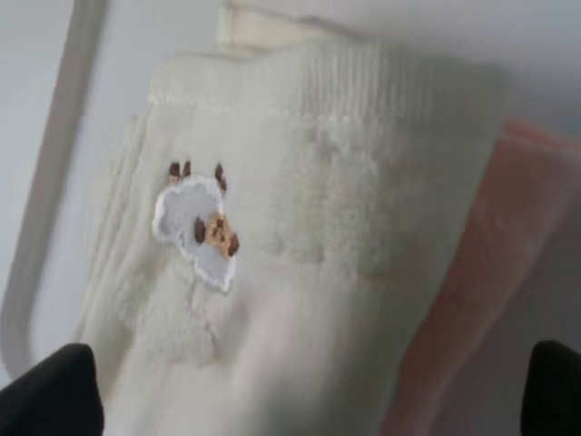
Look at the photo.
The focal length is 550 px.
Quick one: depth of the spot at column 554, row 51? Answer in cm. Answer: 18.0 cm
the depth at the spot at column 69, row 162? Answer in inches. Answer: 11.7 in
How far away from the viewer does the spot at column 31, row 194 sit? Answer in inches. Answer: 12.3 in
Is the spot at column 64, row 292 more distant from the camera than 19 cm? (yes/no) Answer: Yes
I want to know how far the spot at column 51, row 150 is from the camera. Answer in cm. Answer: 30.4 cm
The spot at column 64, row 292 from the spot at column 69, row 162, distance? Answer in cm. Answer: 7.0 cm
